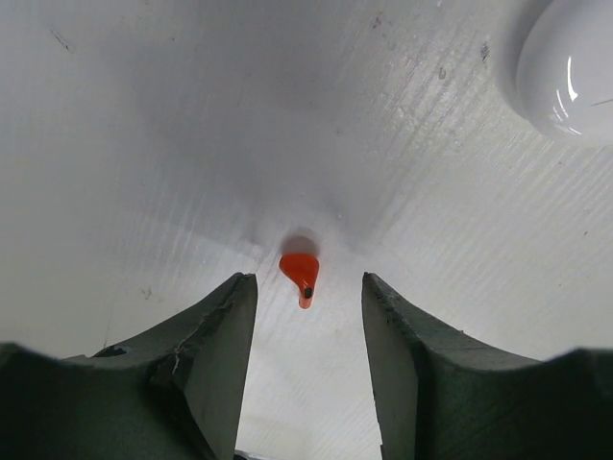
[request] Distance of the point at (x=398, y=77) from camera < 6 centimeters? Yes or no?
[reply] No
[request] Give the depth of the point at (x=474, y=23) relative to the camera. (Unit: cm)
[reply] 11.0 centimeters
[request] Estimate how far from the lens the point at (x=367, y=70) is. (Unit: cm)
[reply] 11.8 centimeters
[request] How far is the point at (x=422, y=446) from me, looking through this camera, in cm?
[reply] 7.1 centimeters
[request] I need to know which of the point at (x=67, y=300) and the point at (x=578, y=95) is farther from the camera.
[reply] The point at (x=67, y=300)
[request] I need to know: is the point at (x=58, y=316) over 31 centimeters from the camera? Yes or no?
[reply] No
